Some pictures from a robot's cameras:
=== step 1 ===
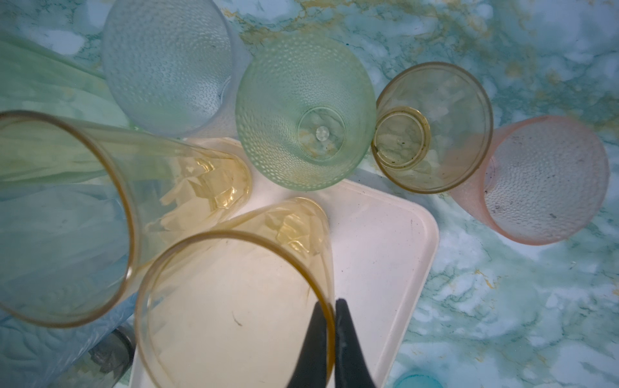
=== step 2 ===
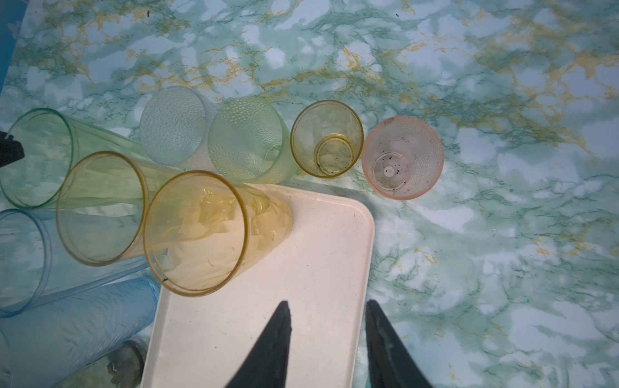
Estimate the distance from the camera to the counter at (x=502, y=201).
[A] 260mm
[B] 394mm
A
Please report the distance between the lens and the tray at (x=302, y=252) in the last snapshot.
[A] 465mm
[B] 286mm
B
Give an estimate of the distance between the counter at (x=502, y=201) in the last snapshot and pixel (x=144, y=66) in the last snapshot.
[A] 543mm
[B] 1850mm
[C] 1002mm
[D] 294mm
A
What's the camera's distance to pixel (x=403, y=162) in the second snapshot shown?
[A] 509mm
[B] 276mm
B
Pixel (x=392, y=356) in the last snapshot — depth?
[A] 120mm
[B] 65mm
B
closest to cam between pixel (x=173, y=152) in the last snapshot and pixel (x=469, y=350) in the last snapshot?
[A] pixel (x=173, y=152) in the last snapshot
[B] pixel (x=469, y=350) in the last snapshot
A
